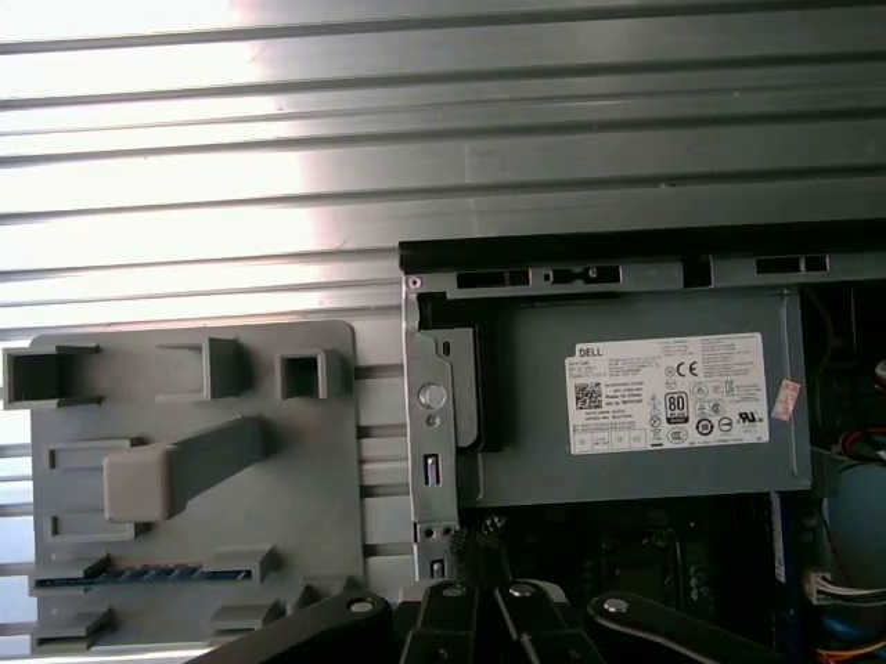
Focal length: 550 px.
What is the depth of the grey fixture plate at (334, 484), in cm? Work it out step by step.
True span ≈ 21.9 cm
Edges: (33, 495), (359, 474)
Span in the image = √((359 - 33)² + (495 - 474)²) = 327 px
Distance = focal length × true span / span in the image = 550 × 21.9 / 327 = 36.8 cm
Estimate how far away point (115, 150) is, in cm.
37.6
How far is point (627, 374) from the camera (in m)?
0.211
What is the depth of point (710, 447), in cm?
21.0
